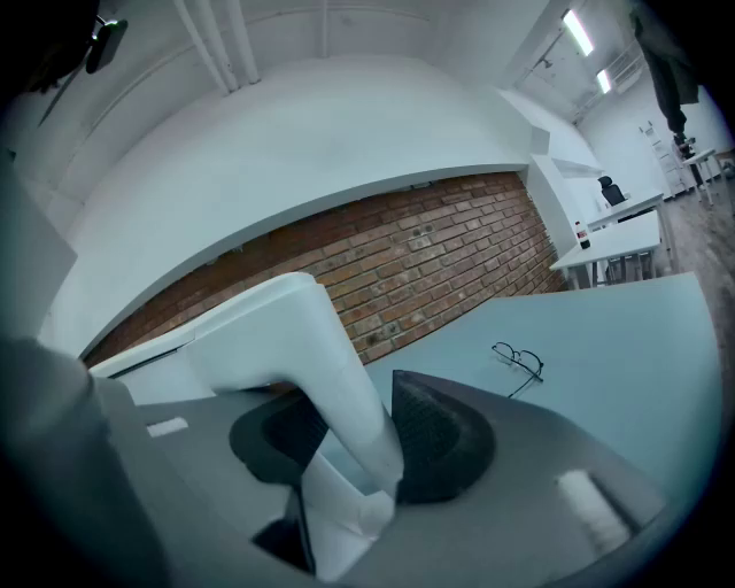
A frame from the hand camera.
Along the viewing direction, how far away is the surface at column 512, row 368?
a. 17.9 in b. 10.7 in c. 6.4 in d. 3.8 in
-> b
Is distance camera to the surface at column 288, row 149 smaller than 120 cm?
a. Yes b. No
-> a
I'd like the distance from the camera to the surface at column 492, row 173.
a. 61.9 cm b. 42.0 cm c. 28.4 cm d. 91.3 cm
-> d
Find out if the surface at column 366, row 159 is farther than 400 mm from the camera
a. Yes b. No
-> a
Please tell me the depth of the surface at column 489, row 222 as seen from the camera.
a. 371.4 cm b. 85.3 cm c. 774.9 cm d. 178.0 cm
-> b
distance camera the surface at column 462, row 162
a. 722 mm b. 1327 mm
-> a
